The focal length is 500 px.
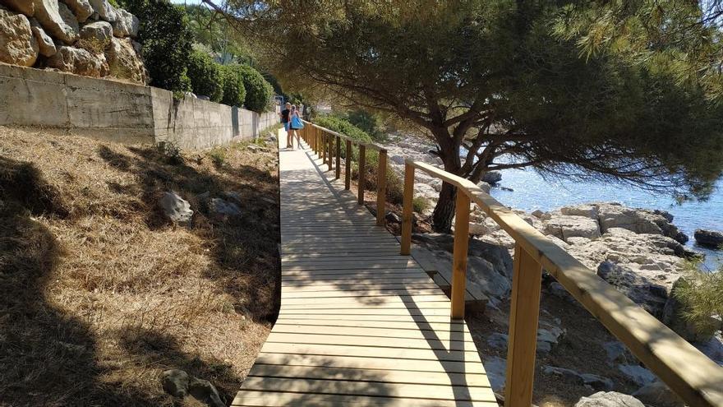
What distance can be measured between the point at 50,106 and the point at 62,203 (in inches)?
87.3

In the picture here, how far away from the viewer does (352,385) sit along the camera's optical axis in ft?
8.77

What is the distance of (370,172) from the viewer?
12977mm

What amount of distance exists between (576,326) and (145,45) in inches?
339

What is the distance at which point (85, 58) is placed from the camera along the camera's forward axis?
22.4ft

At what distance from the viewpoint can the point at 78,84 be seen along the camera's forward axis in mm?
6242

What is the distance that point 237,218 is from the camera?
21.1 feet

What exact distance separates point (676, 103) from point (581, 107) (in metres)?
1.50

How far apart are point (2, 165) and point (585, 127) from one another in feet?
24.8

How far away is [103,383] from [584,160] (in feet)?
29.0

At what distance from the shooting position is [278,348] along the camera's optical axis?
3096 millimetres

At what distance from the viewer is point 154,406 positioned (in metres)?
2.36

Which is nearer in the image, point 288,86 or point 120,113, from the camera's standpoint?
point 120,113

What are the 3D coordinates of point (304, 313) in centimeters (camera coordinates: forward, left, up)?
(371, 43, -83)

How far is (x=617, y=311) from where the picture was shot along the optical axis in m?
1.32

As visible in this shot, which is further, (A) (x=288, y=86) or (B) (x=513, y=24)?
(A) (x=288, y=86)

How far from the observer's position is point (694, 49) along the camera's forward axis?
5172 mm

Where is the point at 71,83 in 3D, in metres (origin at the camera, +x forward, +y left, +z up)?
(6.14, 3.59, 1.49)

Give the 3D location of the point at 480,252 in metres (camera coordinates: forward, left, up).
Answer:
(9.23, -2.21, -0.92)

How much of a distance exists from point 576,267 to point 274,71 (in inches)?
351

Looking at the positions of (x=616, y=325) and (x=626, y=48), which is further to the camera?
(x=626, y=48)

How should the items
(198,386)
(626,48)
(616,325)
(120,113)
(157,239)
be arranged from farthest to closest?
1. (120,113)
2. (626,48)
3. (157,239)
4. (198,386)
5. (616,325)

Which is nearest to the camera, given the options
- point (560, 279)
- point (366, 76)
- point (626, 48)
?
point (560, 279)
